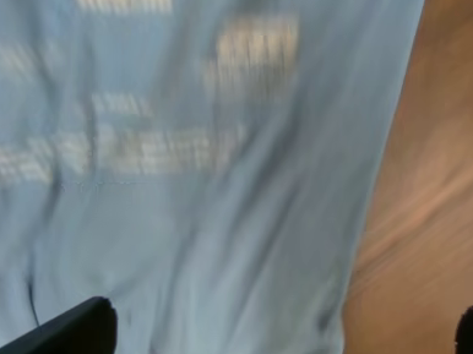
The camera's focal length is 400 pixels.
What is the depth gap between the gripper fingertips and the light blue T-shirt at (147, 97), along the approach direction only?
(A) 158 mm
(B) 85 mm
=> (A)
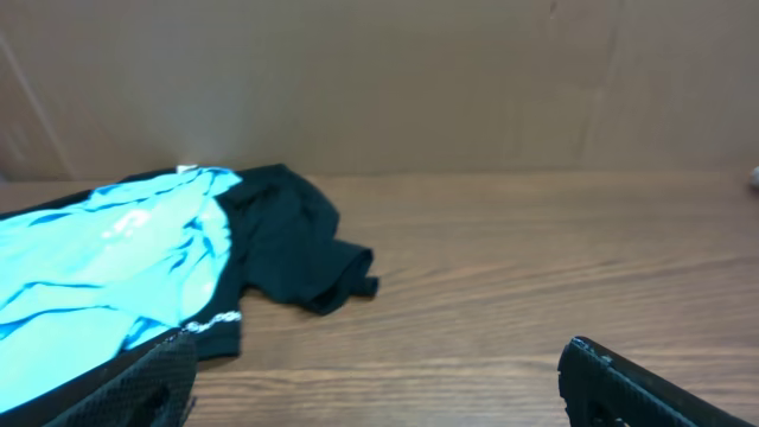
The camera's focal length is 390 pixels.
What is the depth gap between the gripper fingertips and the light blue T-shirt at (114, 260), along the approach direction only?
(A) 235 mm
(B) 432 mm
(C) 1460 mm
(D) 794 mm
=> (A)
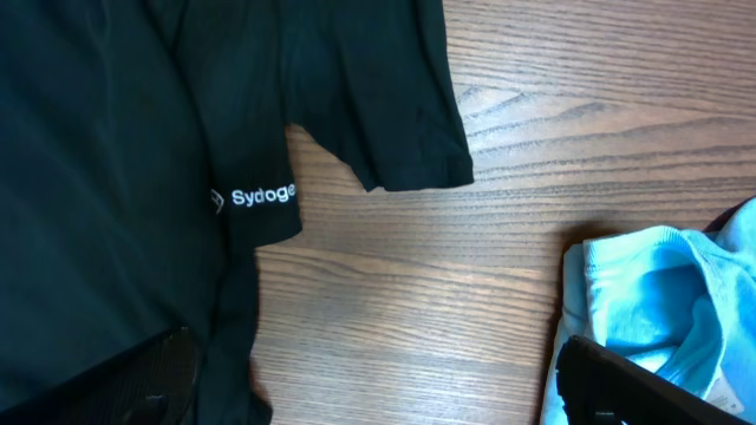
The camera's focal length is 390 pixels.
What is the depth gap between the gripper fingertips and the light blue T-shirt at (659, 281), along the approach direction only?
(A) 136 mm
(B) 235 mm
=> (A)
